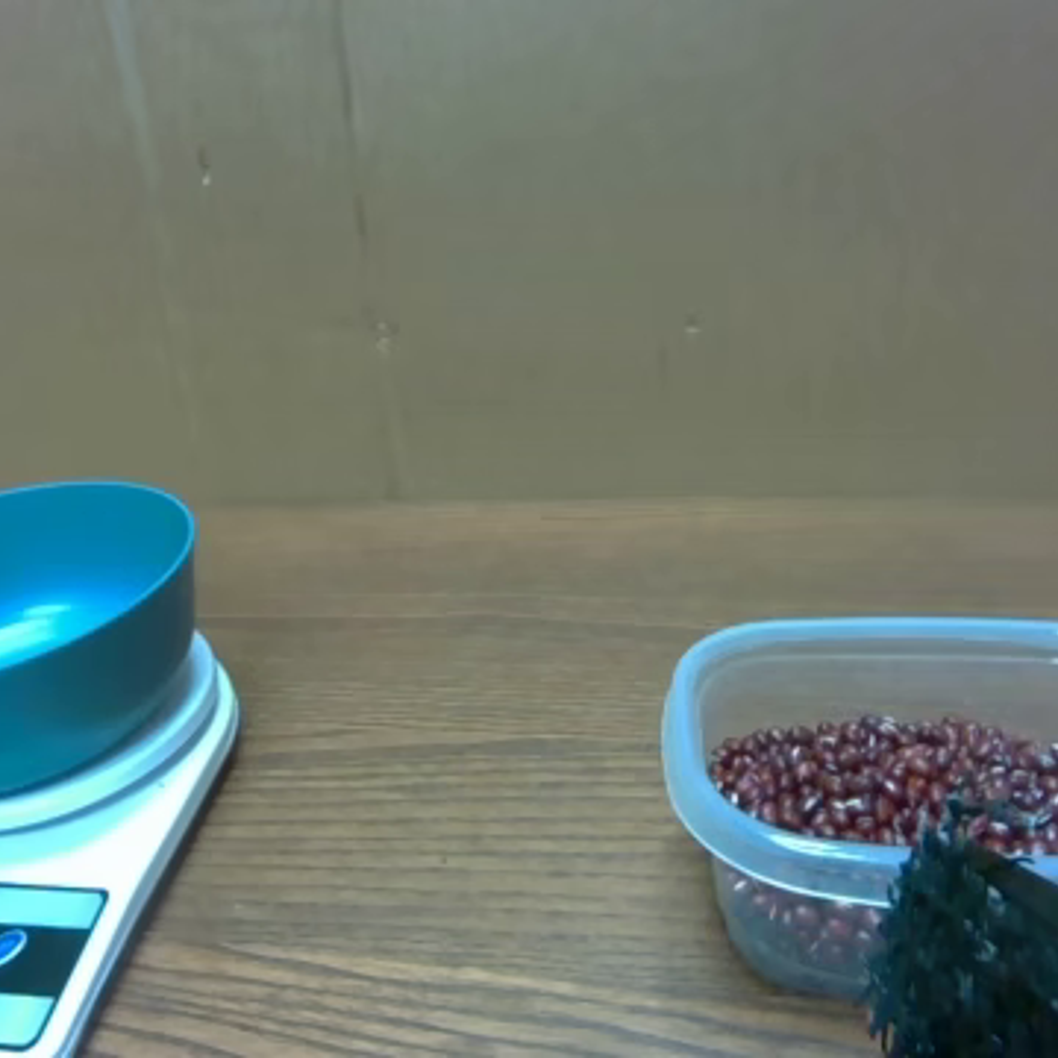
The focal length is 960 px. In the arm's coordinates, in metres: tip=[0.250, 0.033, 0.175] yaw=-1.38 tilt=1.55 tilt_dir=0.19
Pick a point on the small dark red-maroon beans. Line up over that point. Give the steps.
Small dark red-maroon beans: pixel (950, 780)
Spot straight below the gripper: below the image
Offset right in the image ≈ 0.146 m
Offset up in the image ≈ 0.161 m
Image right, in the arm's axes = (cos(yaw), sin(yaw)) = (cos(-1.38), sin(-1.38)) = (0.190, -0.982)
Image up, in the arm's axes = (-sin(yaw), cos(yaw)) = (0.982, 0.190)
Move = offset right · image right + offset up · image up = 0.146 · (0.190, -0.982) + 0.161 · (0.982, 0.190) = (0.186, -0.113) m
New position = tip + move = (0.250, 0.033) + (0.186, -0.113) = (0.436, -0.080) m
Distance to move = √(0.186² + (-0.113)²) = 0.218 m
Lined up before the move (within 0.02 m)? 0.218 ≥ 0.02, so no
